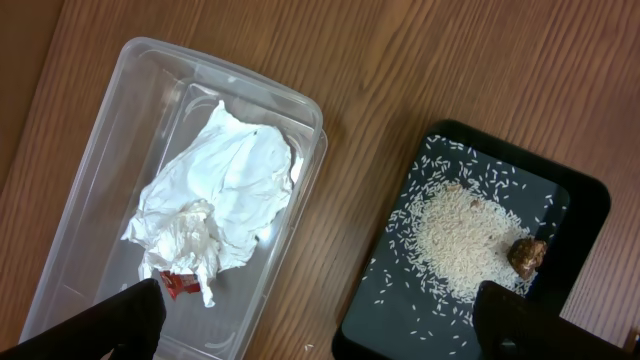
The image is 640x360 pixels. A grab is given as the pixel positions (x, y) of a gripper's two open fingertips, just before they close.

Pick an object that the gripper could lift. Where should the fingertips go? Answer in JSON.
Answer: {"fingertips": [[523, 191], [564, 148]]}

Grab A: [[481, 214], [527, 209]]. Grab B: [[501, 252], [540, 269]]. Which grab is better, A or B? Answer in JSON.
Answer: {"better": "B", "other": "misses"}

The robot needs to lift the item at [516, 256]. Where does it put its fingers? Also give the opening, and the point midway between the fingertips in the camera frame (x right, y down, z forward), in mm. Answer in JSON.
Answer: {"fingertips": [[504, 246], [542, 265]], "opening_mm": 43, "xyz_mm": [219, 82, 341]}

